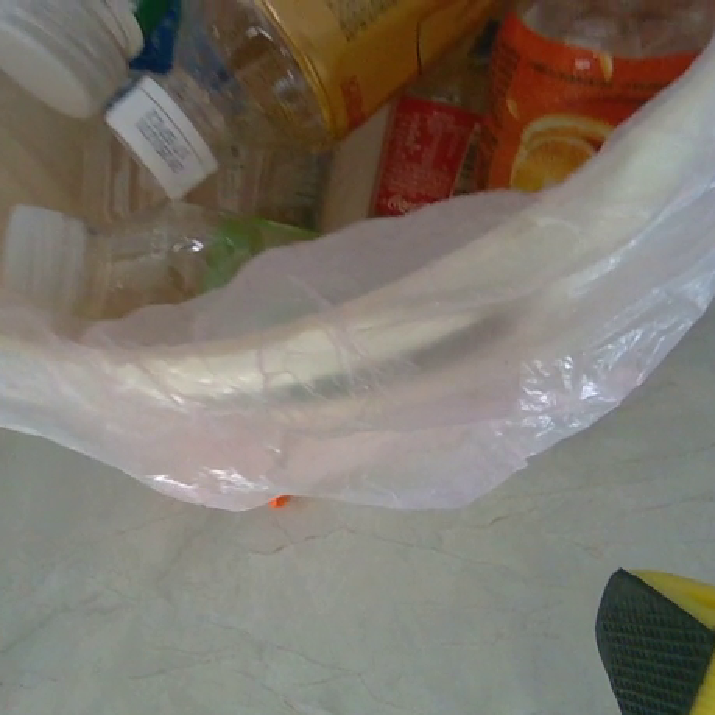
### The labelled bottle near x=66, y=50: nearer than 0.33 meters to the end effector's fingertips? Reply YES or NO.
YES

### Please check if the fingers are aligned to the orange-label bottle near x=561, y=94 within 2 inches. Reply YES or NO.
NO

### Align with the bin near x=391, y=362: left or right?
right

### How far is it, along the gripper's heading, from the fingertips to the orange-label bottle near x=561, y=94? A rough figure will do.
12 centimeters

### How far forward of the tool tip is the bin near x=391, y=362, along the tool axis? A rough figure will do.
2 centimeters

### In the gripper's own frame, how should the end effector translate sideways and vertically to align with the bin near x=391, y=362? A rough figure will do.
right: 2 centimeters, up: 3 centimeters

